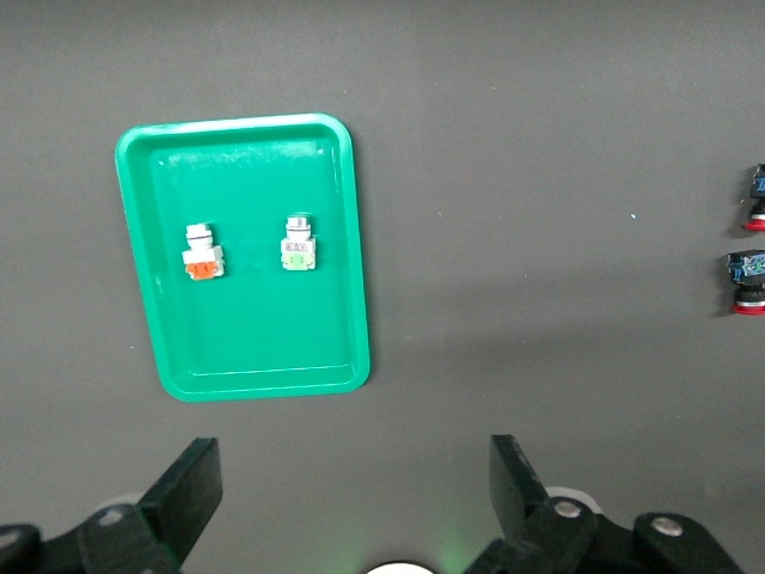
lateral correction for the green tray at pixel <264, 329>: left
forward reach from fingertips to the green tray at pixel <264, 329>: 42.4 centimetres
